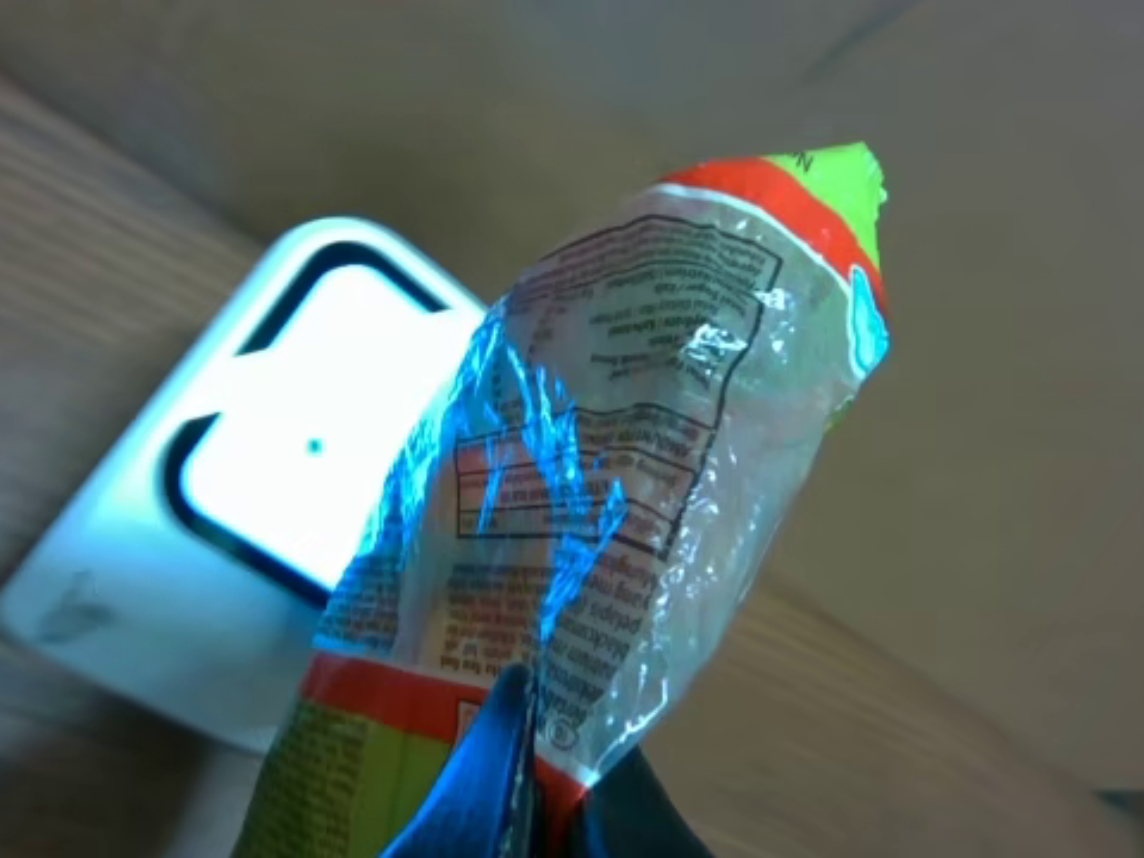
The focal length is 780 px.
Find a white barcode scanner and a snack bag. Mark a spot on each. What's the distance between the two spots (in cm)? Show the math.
White barcode scanner: pixel (177, 575), depth ≈ 16.8 cm
Snack bag: pixel (599, 473), depth ≈ 9.4 cm
Difference across the image ≈ 9.1 cm
Depth difference = 16.8 - 9.4 = 7.4 cm
Distance = √(difference across the image² + depth difference²) = √(9.1² + 7.4²) = 11.7 cm
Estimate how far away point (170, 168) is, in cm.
27.2
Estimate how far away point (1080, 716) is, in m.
0.510
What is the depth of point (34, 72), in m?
0.251
